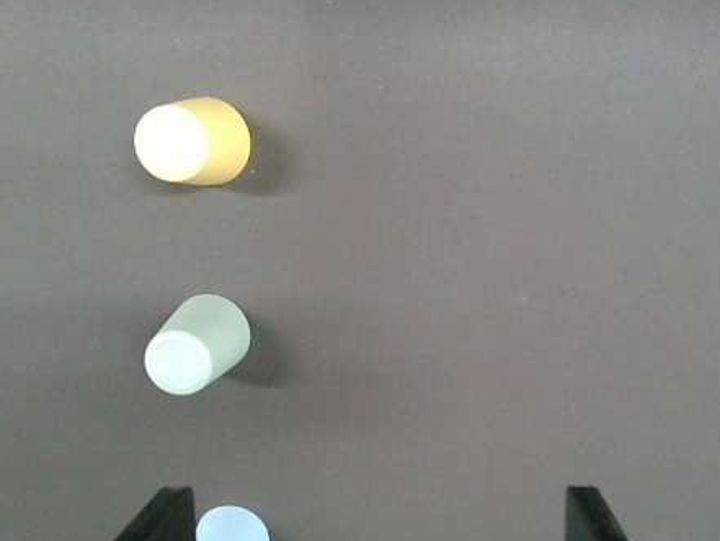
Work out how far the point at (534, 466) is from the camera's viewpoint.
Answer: The point at (534, 466) sits 60.4cm from the camera.
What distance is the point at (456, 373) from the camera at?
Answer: The depth of the point at (456, 373) is 59.1cm.
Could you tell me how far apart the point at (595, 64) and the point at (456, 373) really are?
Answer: The distance separating the point at (595, 64) and the point at (456, 373) is roughly 29.9cm.
